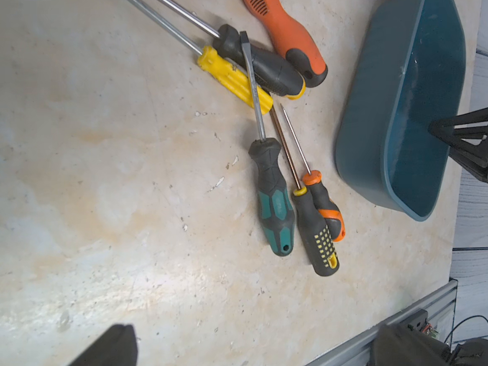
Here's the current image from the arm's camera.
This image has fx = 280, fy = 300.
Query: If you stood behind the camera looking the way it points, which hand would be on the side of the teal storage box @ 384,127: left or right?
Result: right
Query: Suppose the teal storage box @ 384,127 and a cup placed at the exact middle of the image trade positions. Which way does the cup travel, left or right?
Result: right
